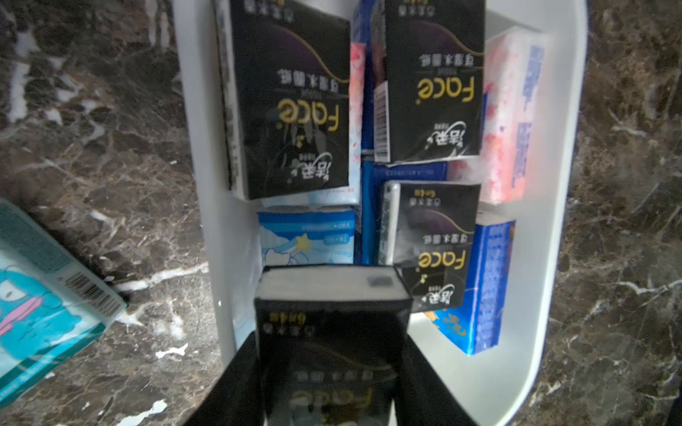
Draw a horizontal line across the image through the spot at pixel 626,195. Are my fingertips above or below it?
below
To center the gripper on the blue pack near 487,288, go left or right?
right
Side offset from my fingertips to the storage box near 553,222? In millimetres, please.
110 mm to the right
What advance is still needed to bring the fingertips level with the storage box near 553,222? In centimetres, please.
4.2 cm
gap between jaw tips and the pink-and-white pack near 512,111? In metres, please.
0.128 m
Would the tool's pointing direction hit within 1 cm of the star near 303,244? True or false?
false
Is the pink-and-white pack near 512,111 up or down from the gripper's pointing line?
up
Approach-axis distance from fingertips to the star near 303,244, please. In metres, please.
0.041 m
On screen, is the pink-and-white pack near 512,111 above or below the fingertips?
above
